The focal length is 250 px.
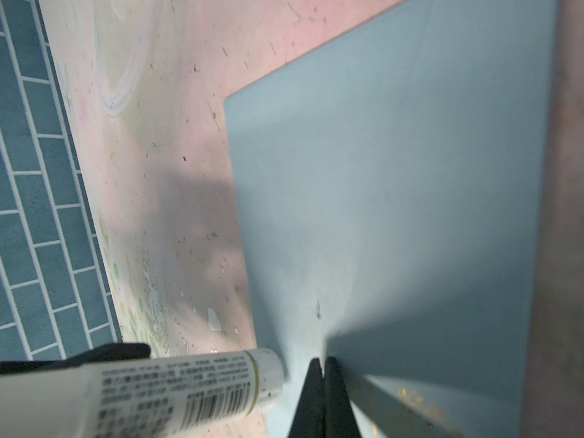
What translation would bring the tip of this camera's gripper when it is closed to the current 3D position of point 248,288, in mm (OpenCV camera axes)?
(-33, -19, 42)

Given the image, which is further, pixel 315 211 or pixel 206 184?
pixel 206 184

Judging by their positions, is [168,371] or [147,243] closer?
[168,371]

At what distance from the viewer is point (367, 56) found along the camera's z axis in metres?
0.065

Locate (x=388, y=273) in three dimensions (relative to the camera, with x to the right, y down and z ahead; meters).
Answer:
(0.029, 0.015, 0.069)

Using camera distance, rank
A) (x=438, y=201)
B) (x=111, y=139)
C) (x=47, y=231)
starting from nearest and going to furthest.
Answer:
1. (x=438, y=201)
2. (x=111, y=139)
3. (x=47, y=231)

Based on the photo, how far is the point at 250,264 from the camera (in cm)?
12.6

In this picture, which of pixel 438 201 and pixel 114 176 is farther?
pixel 114 176

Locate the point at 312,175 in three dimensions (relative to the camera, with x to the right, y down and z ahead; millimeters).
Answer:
(8, -14, 85)

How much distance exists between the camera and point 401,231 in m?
0.064

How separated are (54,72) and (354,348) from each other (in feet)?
2.378

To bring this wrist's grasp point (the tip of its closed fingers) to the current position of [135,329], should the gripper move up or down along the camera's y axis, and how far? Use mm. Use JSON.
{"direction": "down", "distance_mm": 114}

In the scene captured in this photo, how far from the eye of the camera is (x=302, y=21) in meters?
0.080

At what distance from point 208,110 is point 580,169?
0.138 meters

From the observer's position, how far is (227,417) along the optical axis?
0.314 feet

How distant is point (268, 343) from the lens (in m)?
0.126

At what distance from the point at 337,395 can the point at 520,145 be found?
0.075m

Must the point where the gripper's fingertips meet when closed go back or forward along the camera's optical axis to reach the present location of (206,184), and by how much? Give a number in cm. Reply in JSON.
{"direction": "forward", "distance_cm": 5.6}

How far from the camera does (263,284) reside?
0.120 meters

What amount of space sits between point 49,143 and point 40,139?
0.012 meters

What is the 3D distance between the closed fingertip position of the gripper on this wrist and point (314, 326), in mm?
15

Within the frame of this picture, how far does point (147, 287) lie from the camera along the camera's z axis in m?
0.303

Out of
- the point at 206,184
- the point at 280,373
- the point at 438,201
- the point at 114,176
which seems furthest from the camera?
the point at 114,176

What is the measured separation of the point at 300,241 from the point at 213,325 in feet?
0.384

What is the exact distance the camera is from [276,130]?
9.6 cm

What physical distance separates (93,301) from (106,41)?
538 mm

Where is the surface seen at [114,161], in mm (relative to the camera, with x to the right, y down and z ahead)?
(-193, -59, 300)
